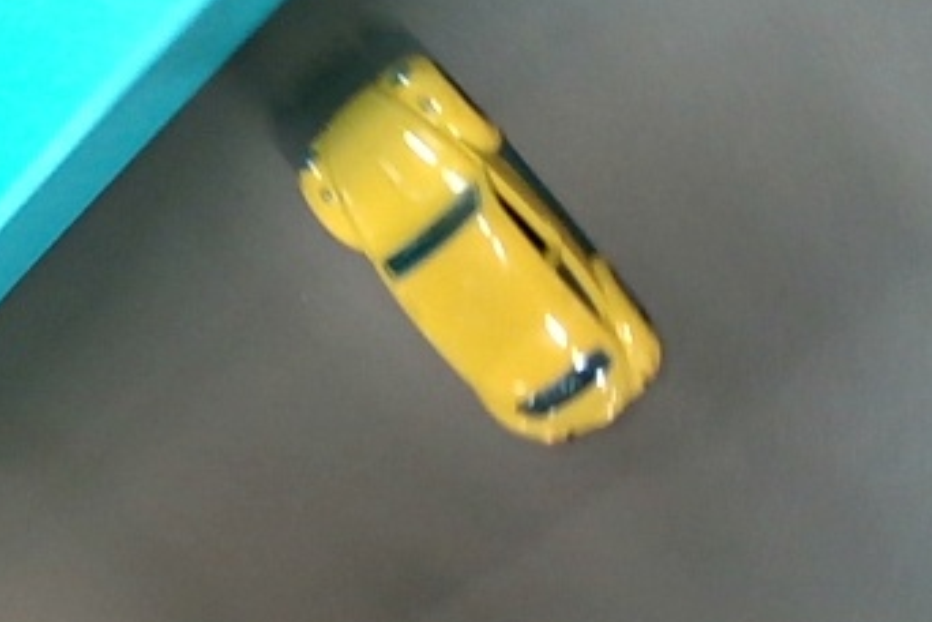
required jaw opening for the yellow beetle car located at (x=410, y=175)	48 millimetres.
